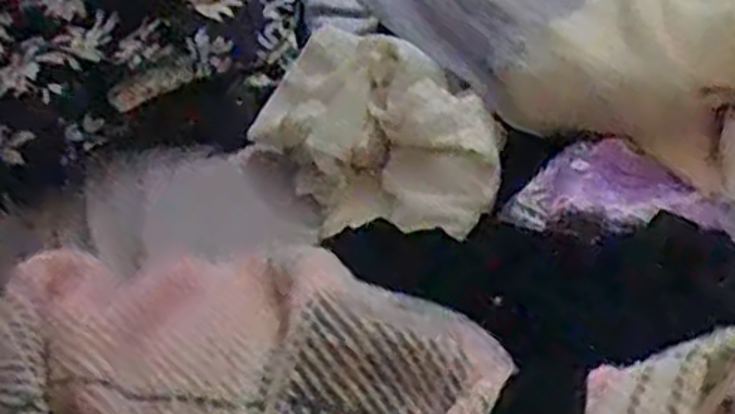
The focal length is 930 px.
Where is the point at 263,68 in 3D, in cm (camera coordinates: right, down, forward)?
(-10.0, -13.4, 91.8)

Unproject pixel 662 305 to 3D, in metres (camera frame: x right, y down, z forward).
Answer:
(0.208, 0.069, 0.641)

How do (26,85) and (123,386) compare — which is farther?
(26,85)

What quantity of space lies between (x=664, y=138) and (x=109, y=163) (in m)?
0.49

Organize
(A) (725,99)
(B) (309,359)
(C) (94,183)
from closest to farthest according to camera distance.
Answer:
(B) (309,359)
(A) (725,99)
(C) (94,183)

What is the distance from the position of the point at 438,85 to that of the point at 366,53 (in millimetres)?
78

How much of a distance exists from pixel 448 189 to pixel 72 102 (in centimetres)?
35.0

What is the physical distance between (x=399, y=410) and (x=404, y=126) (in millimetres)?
644

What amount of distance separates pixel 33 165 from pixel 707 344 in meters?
0.78

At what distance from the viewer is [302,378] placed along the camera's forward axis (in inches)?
7.85

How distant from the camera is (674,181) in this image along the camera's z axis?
69.7 cm

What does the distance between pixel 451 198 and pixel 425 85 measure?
104mm

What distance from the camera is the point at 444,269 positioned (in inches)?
27.56

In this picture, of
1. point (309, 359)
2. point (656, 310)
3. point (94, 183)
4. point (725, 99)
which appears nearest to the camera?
point (309, 359)

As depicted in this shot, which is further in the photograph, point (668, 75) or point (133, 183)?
point (133, 183)

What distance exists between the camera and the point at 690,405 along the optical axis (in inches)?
7.36

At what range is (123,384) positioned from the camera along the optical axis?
8.61 inches

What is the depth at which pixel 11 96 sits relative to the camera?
869 mm

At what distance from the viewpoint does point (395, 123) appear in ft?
2.75

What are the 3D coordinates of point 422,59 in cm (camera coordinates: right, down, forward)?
(4.8, -13.0, 82.2)

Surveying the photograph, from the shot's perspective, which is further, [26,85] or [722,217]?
[26,85]

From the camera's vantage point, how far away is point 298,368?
201 millimetres

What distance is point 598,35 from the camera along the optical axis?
2.484 ft
